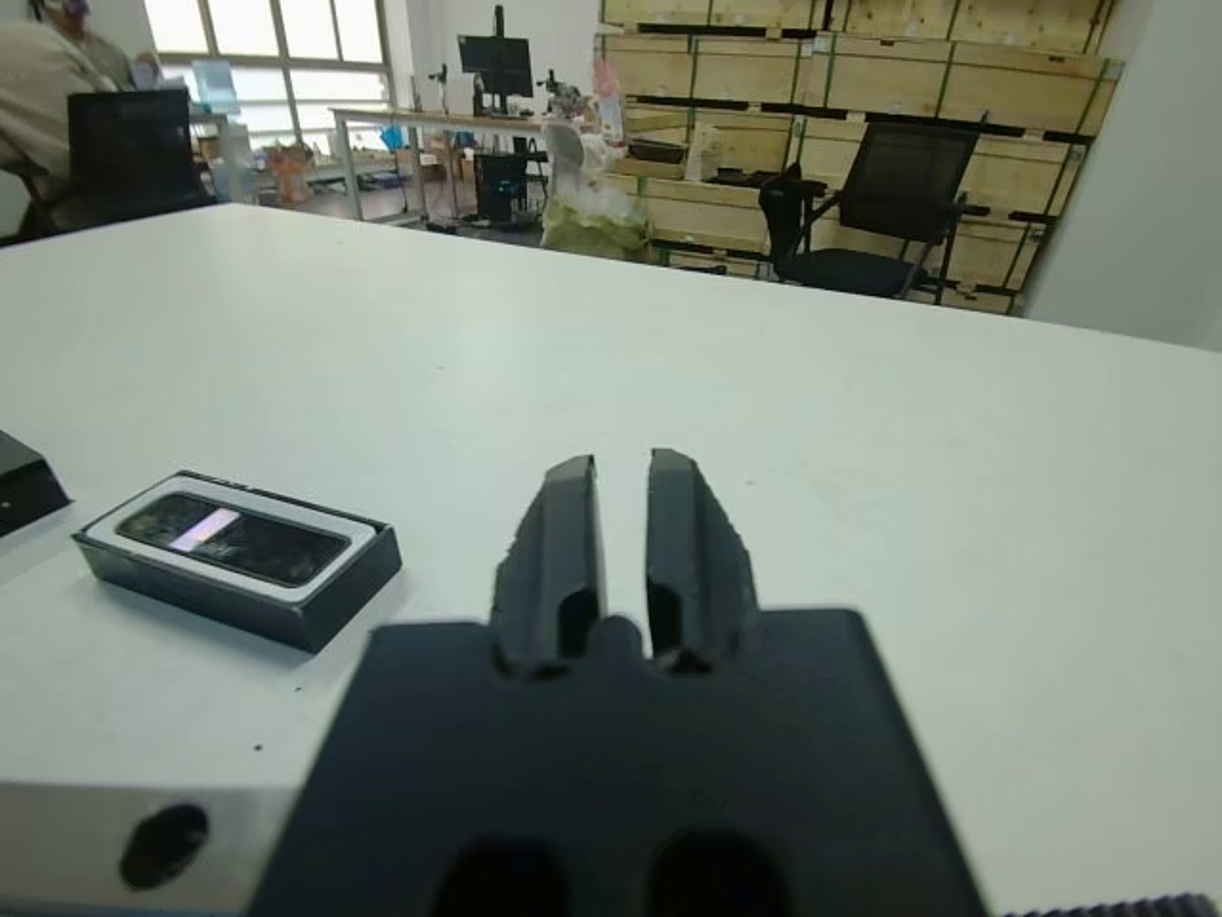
Length of the box? -> The real-world length of the box comes to approximately 4.3 in.
Say the depth of the seated person. -> Seen from the camera, the seated person lies at a depth of 61.5 in.
Distance of the box from the lens? -> The box sits 7.5 in from the camera.
